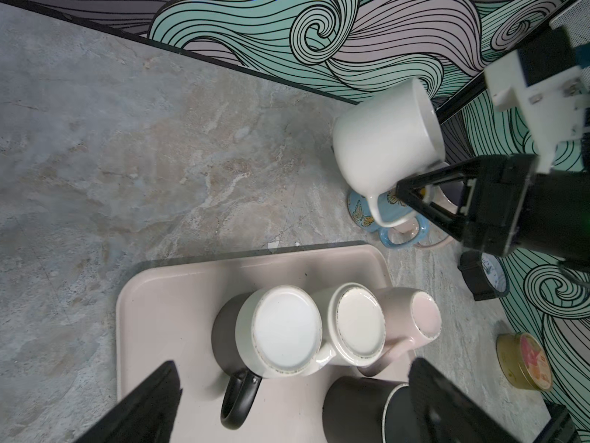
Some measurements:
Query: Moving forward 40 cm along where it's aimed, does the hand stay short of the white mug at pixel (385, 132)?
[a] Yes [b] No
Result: b
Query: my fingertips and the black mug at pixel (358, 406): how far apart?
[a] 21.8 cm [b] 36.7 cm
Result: a
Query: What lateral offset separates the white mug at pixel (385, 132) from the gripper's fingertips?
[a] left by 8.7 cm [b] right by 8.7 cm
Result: b
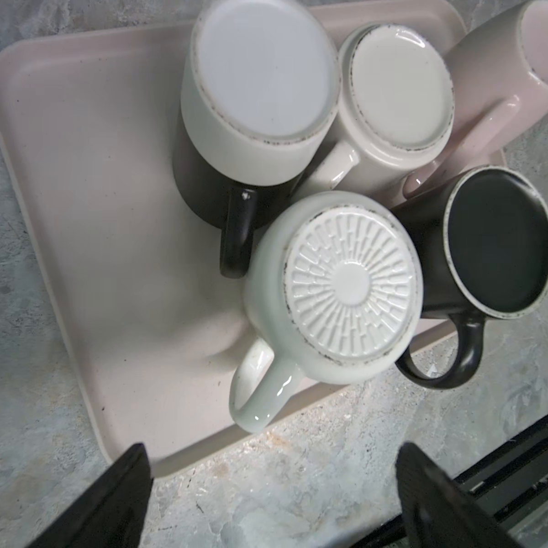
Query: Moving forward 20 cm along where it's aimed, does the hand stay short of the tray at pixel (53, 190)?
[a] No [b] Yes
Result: a
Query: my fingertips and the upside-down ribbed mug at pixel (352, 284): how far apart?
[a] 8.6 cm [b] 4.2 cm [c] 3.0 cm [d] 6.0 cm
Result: a
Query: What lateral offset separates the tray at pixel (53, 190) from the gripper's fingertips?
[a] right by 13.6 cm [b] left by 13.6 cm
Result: b
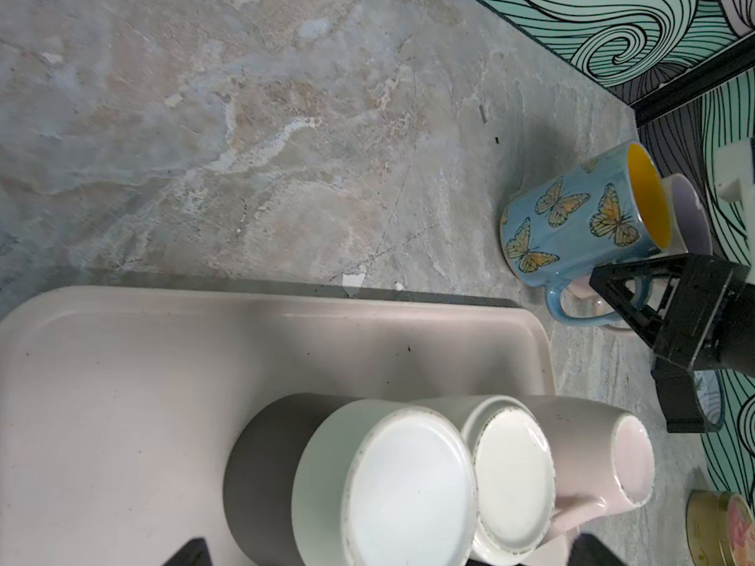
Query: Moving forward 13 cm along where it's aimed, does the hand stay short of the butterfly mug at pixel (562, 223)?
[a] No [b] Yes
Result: b
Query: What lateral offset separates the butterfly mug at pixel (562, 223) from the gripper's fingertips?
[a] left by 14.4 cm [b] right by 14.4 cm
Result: b
